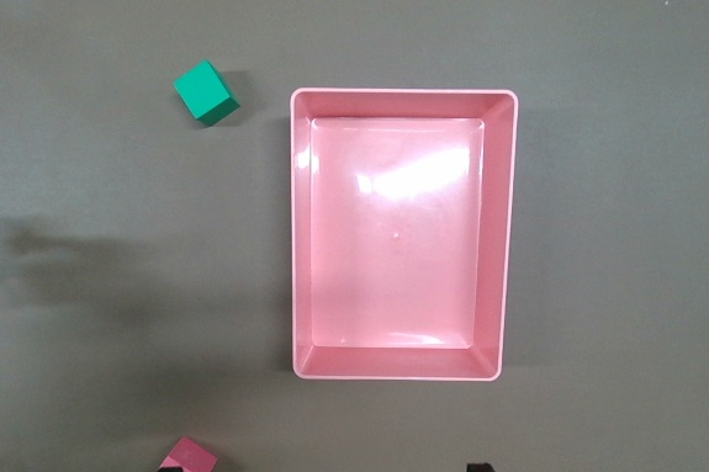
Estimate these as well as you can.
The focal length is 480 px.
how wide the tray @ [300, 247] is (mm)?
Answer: 243
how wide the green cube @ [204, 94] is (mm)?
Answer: 55
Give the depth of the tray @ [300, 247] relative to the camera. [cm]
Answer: 55.8
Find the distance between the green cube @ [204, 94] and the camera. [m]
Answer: 0.551
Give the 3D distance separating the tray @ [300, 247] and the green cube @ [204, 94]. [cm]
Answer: 21.0
